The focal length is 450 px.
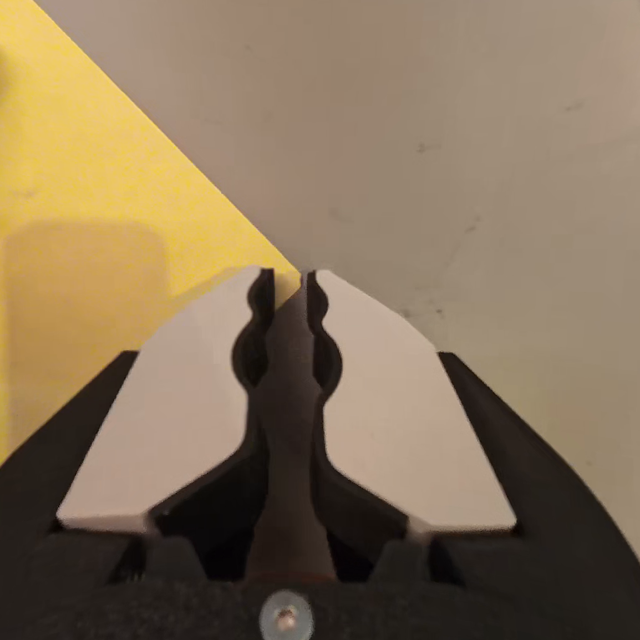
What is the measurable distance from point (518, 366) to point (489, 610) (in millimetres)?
110

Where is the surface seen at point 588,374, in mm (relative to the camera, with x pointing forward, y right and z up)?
(153, 87, -17)

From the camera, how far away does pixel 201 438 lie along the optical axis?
7.4 cm

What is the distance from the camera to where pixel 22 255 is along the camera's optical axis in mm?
137

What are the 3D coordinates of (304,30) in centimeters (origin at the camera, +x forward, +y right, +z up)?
(15.3, -0.6, 10.1)

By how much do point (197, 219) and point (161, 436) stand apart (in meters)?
0.089

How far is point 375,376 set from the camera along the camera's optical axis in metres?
0.089

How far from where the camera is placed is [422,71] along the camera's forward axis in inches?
6.15

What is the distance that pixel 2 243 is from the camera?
0.136m

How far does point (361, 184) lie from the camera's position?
0.495 feet

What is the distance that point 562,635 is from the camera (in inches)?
2.14

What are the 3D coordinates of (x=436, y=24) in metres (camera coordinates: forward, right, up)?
(0.158, 0.040, 0.104)

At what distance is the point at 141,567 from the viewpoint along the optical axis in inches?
2.37

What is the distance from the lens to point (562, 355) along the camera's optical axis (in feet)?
0.503
